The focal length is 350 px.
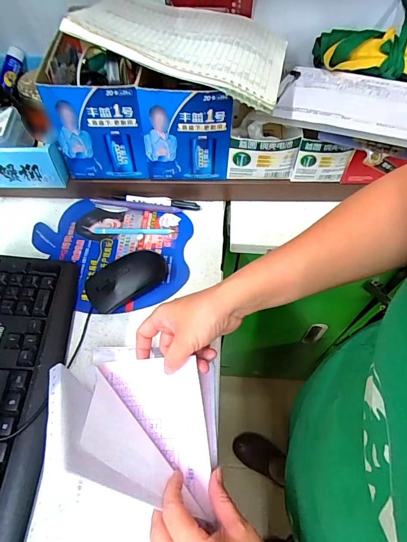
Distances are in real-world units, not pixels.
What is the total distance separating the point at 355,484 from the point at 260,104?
1.253 ft

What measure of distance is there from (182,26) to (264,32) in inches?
4.69

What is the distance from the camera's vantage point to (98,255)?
1.662 feet

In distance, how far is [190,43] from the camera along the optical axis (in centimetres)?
44.3

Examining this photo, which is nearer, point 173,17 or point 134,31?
point 134,31

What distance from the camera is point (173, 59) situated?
407mm

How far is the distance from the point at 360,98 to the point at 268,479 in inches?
40.06

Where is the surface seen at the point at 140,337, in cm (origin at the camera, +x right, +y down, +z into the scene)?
(-6.9, 7.4, 38.3)

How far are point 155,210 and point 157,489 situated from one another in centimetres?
37.7

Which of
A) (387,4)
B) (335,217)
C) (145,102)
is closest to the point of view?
(335,217)

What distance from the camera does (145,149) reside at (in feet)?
1.587

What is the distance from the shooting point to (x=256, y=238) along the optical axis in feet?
1.726

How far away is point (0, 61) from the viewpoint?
0.594 metres

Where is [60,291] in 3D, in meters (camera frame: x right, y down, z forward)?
(-0.189, 0.028, 0.457)

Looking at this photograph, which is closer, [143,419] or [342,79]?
[143,419]

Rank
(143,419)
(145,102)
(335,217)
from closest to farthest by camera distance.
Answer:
(335,217)
(143,419)
(145,102)

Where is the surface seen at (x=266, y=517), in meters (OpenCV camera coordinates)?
(0.175, 0.683, 0.958)

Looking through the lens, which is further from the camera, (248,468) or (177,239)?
(248,468)

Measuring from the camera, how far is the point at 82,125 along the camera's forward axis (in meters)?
0.455

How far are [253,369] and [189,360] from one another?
33.91 inches

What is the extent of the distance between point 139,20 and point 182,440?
1.698 ft

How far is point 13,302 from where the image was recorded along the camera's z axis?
0.429 m

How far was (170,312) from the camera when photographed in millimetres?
349
